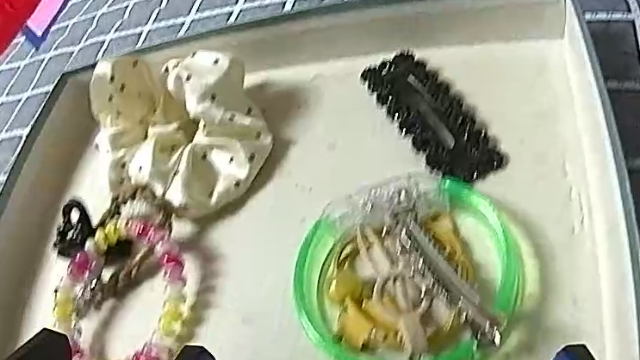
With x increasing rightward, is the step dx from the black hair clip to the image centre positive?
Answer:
no
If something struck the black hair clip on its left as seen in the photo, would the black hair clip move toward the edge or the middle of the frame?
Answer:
the edge
